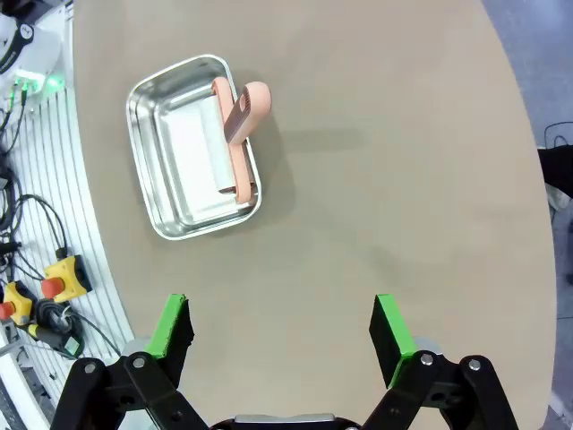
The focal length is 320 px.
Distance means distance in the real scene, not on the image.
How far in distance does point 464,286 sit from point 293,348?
22.8cm

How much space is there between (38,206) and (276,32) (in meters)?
0.62

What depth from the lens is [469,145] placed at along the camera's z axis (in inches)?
13.48

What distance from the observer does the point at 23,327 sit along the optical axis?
57.2 centimetres

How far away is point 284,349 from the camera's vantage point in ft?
1.27

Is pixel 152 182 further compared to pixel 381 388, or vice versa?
pixel 381 388

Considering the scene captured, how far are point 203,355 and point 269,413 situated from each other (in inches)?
4.90

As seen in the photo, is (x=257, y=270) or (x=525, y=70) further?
(x=525, y=70)

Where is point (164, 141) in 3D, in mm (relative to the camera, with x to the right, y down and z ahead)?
(-154, -98, 376)

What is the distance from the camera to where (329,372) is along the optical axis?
384 millimetres

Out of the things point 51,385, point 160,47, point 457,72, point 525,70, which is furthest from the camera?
point 525,70

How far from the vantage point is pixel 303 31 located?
13.78 inches

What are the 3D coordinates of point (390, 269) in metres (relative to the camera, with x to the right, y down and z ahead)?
(0.120, 0.057, 0.365)

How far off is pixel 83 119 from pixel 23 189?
37.8 centimetres

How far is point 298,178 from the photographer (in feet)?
1.20

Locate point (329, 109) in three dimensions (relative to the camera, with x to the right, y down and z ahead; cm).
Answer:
(4.7, -12.7, 35.6)

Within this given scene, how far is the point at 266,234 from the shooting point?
1.232 ft

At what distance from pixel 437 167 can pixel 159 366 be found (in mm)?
354

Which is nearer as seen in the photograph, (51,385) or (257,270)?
(257,270)

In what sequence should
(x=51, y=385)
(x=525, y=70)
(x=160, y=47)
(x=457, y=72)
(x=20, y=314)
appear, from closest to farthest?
1. (x=457, y=72)
2. (x=160, y=47)
3. (x=20, y=314)
4. (x=51, y=385)
5. (x=525, y=70)

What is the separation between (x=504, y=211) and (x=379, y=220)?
16.8 cm

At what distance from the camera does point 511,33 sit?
1.00 metres

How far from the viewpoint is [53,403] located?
0.64 meters
